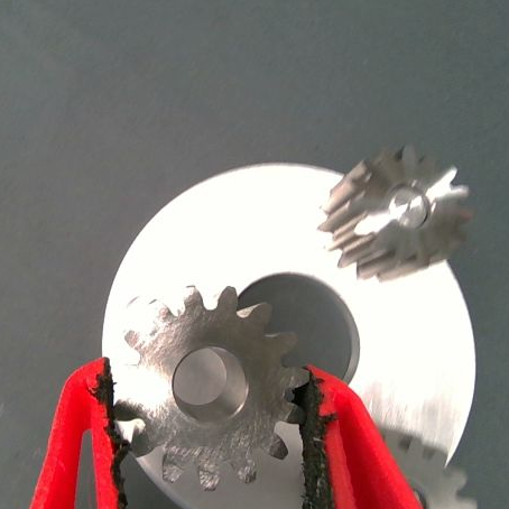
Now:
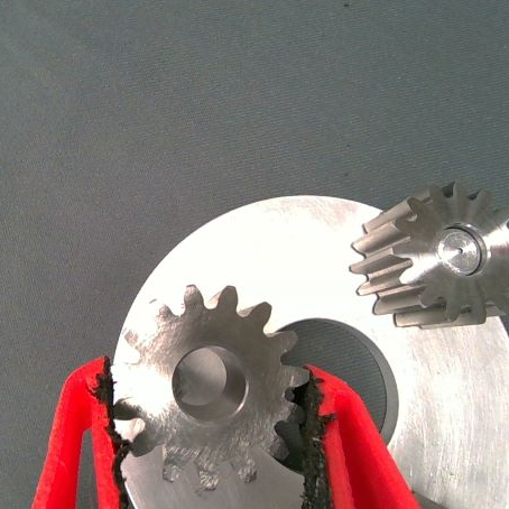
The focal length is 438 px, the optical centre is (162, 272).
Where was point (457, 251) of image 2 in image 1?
[406, 207]
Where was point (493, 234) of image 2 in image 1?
[436, 191]
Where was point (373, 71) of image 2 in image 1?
[342, 56]
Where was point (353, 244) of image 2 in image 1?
[321, 206]
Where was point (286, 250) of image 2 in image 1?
[261, 212]
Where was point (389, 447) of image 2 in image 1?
[351, 384]
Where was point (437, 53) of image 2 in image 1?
[400, 40]
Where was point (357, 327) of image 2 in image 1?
[324, 280]
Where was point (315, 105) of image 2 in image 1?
[289, 86]
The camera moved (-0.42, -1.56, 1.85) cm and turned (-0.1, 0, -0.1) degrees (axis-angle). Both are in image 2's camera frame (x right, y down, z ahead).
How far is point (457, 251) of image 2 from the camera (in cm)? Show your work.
In image 1: (406, 207)
Lens distortion: too large to triangulate
Depth by eye ≈ 12.2 cm
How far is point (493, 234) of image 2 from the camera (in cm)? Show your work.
In image 1: (436, 191)
Lens distortion: too large to triangulate
Depth by eye ≈ 12.1 cm
